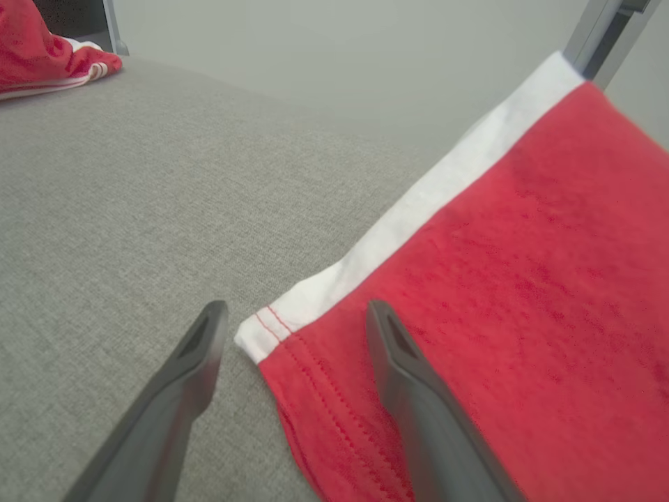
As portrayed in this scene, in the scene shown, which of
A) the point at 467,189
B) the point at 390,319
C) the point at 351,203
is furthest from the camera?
the point at 351,203

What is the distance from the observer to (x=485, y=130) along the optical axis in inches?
4.77

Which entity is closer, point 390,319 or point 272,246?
point 390,319

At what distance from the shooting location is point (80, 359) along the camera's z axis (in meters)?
0.11

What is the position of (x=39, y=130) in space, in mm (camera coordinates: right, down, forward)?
(-209, -87, 224)

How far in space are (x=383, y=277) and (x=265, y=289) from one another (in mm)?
54

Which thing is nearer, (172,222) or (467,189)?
(467,189)

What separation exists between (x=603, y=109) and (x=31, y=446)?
0.661 ft

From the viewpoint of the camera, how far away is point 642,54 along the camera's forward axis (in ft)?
1.48

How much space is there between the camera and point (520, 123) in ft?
0.38

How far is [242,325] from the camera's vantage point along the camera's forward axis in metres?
0.12

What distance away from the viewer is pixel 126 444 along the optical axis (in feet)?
0.17

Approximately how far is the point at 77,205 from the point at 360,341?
6.43 inches

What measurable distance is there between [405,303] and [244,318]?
0.06 meters

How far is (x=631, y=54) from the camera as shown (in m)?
0.45

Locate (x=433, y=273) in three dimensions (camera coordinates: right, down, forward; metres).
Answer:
(0.032, 0.008, 0.118)

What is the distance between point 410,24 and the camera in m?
0.55

